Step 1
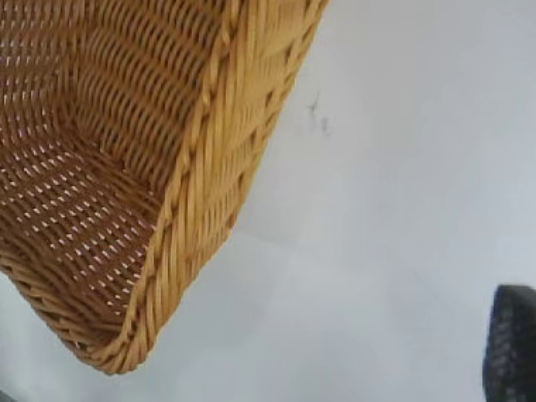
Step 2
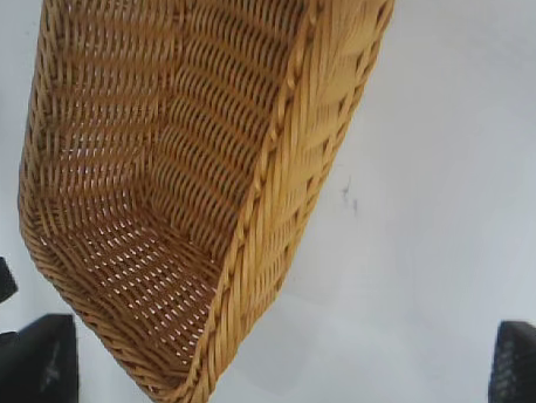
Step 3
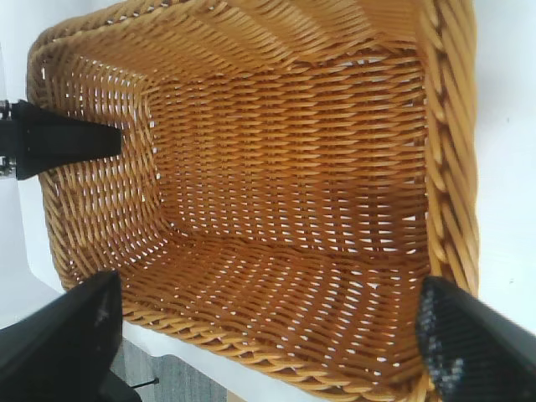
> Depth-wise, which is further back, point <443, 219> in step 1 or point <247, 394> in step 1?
point <247, 394> in step 1
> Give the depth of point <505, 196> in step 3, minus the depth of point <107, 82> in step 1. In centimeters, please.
-12.9
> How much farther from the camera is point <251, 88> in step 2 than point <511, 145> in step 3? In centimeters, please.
10.0
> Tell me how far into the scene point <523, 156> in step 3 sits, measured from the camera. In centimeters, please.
23.3
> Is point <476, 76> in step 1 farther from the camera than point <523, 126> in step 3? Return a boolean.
true
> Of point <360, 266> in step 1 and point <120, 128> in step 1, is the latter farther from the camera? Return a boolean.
true
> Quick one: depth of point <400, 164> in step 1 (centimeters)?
29.4
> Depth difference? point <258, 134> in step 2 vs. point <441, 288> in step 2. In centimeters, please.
5.2
